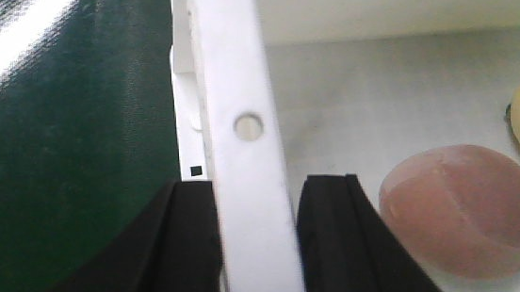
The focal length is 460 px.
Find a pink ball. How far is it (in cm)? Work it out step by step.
Location: (463, 207)
Endpoints: (443, 270), (484, 147)
Span in the image = √((484 − 443)² + (270 − 147)²) = 130 px
Actual span ≈ 7.4 cm
Distance = focal length × actual span / span in the image = 460 × 7.4 / 130 = 26.2 cm
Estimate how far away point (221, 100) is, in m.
0.097
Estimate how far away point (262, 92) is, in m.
0.098
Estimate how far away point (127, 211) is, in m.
0.340
